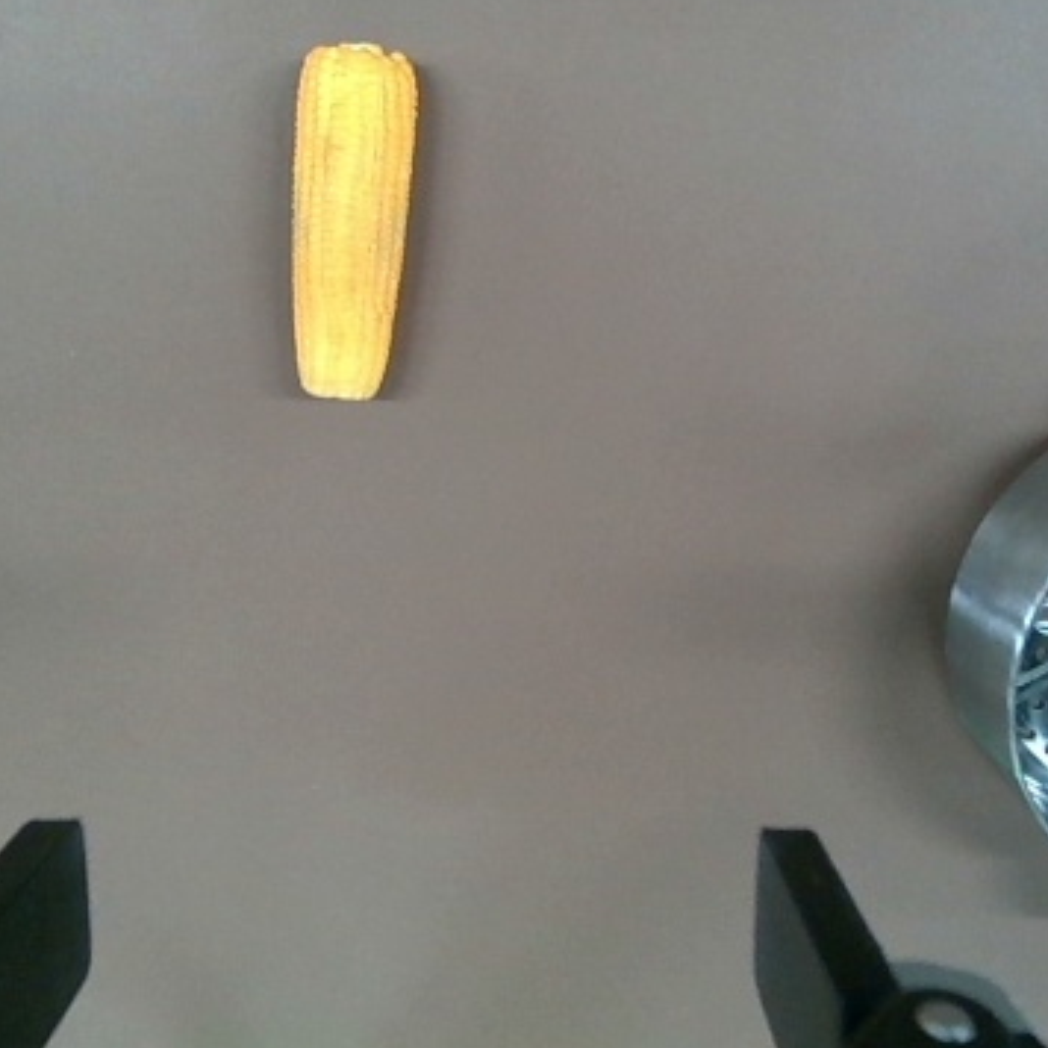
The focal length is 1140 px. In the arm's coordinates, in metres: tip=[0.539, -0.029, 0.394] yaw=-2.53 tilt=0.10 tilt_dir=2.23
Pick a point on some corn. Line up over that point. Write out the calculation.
Corn: at (354, 163)
Going straight down, the gripper lands at: (473, 390)
Offset right in the image ≈ -0.049 m
Offset up in the image ≈ 0.106 m
Image right, in the arm's axes = (cos(yaw), sin(yaw)) = (cos(-2.53), sin(-2.53)) = (-0.819, -0.574)
Image up, in the arm's axes = (-sin(yaw), cos(yaw)) = (0.574, -0.819)
Move = offset right · image right + offset up · image up = -0.049 · (-0.819, -0.574) + 0.106 · (0.574, -0.819) = (0.101, -0.059) m
New position = tip + move = (0.539, -0.029) + (0.101, -0.059) = (0.640, -0.088) m
Length of the move = √(0.101² + (-0.059)²) = 0.117 m
Lined up already (within 0.02 m)? 0.117 ≥ 0.02, so no
